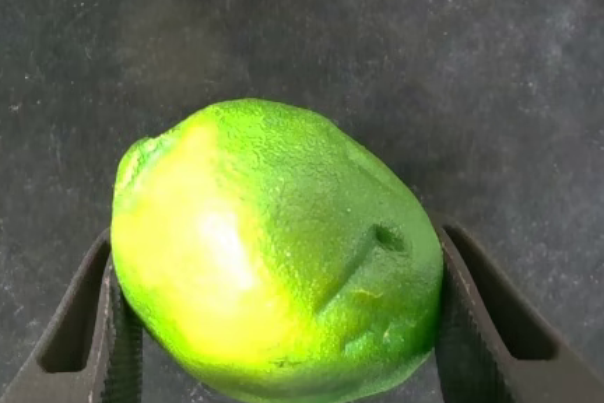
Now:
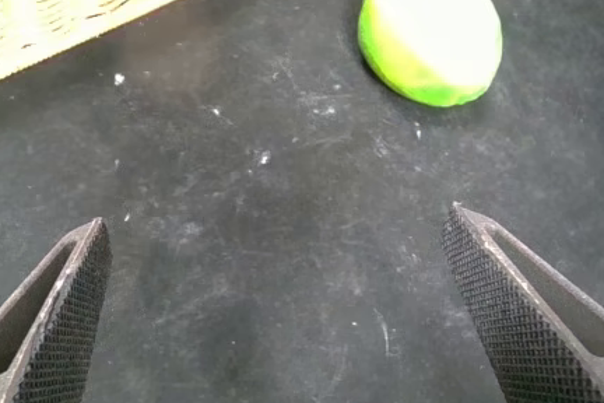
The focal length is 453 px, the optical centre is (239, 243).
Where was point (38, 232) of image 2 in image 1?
out of view
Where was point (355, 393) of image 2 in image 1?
out of view
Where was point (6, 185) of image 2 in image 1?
out of view
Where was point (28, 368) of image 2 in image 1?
on the gripper
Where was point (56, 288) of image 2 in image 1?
on the gripper
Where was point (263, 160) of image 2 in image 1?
out of view
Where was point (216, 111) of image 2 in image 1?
out of view
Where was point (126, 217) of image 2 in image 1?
out of view
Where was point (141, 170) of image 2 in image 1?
out of view
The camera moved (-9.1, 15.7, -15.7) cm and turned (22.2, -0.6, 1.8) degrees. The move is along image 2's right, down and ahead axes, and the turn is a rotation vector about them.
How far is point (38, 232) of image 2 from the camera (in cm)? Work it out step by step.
Same point in image 1: out of view, so can't triangulate
Depth ≈ 22.4 cm
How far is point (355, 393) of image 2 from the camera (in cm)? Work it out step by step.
Same point in image 1: out of view, so can't triangulate
Depth ≈ 23.1 cm
